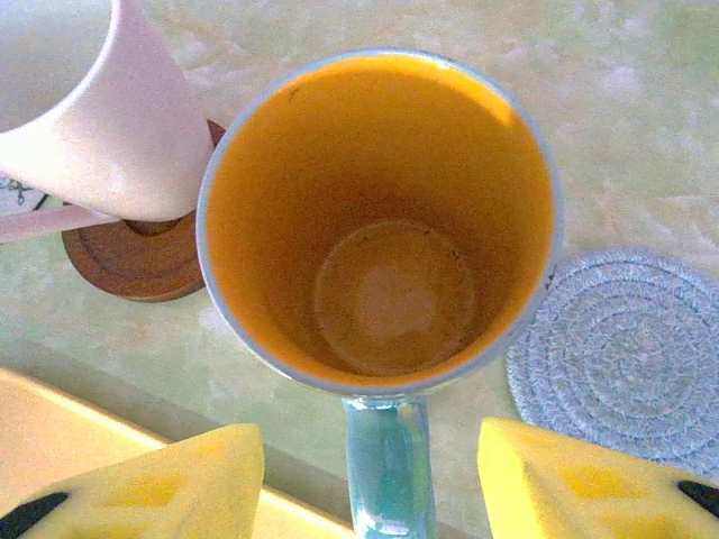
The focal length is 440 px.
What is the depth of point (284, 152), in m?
0.123
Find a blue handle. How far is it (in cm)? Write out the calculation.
Position in the image: (388, 435)
Opposite edges: (348, 471), (430, 465)
Size in the image = √((430 − 348)² + (471 − 465)²) = 82 px
Real size ≈ 1.9 cm
Depth = focal length × real size / size in the image = 440 × 1.9 / 82 = 10.2 cm
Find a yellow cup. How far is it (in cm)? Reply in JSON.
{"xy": [398, 140], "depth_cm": 13.6}
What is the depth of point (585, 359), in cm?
19.3
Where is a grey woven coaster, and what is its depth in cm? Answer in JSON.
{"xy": [612, 367], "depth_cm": 19.1}
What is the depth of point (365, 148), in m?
0.139
